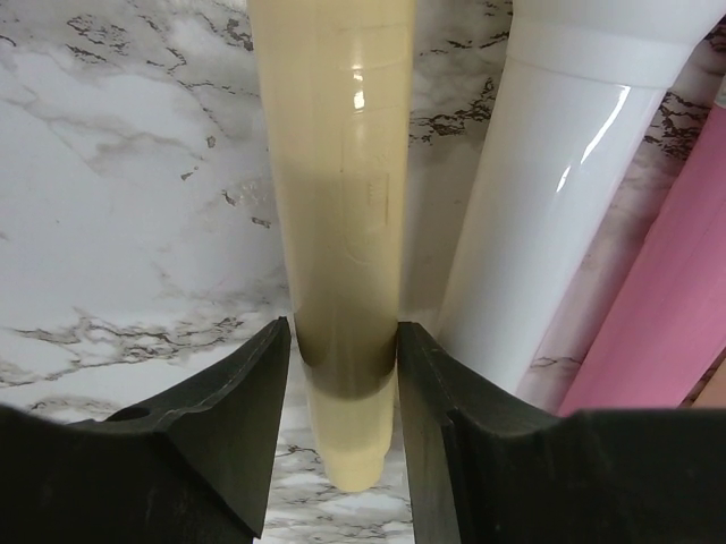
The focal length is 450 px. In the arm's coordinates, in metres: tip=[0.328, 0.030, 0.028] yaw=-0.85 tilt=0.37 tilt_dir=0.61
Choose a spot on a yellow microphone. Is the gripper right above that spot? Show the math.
Yellow microphone: pixel (345, 204)
Where the gripper would land: (347, 333)
Gap right in the image ≈ 0.001 m
Gap up in the image ≈ 0.054 m
Image right, in the arm's axes = (cos(yaw), sin(yaw)) = (cos(-0.85), sin(-0.85)) = (0.660, -0.751)
Image up, in the arm's axes = (-sin(yaw), cos(yaw)) = (0.751, 0.660)
Move = gap right × image right + gap up × image up = 0.001 × (0.660, -0.751) + 0.054 × (0.751, 0.660) = (0.041, 0.035) m
New position = tip + move = (0.328, 0.030) + (0.041, 0.035) = (0.369, 0.065) m
Length of the move = √(0.041² + 0.035²) = 0.054 m
Lined up (within 0.02 m)? 0.054 ≥ 0.02, so no
